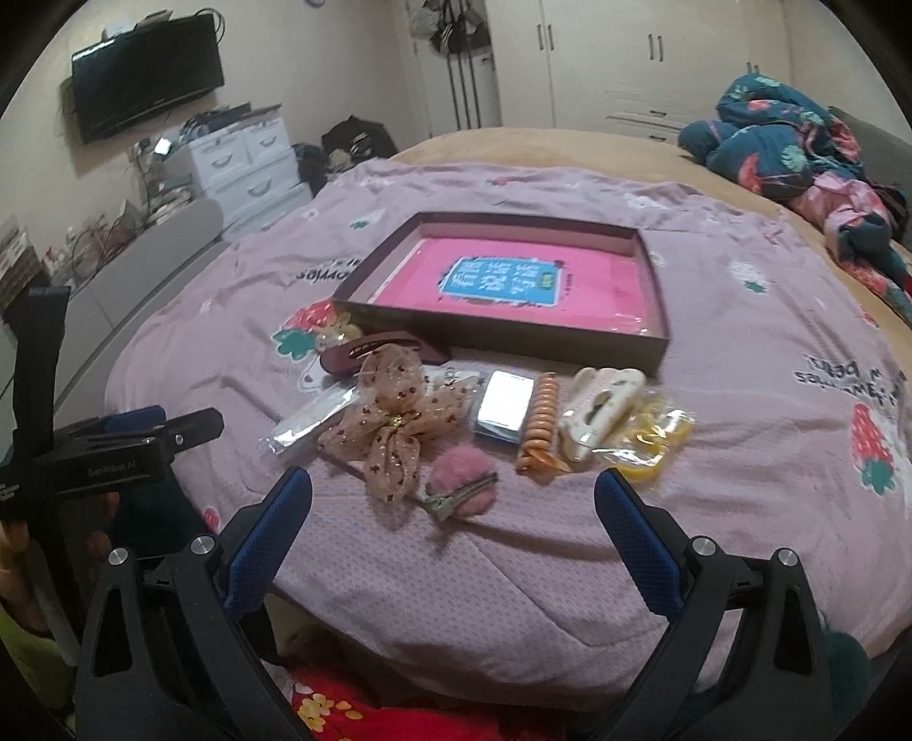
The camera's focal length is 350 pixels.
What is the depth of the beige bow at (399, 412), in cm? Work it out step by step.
Real span: about 8.0 cm
Endpoints: (363, 472), (424, 372)
Span in the image = sqrt((424 - 363)^2 + (472 - 372)^2) = 117 px
Distance from the camera = focal length * real span / span in the image = 350 * 8.0 / 117 = 23.9 cm
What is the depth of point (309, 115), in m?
1.664
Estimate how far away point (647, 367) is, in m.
0.253
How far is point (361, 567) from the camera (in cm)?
18.6
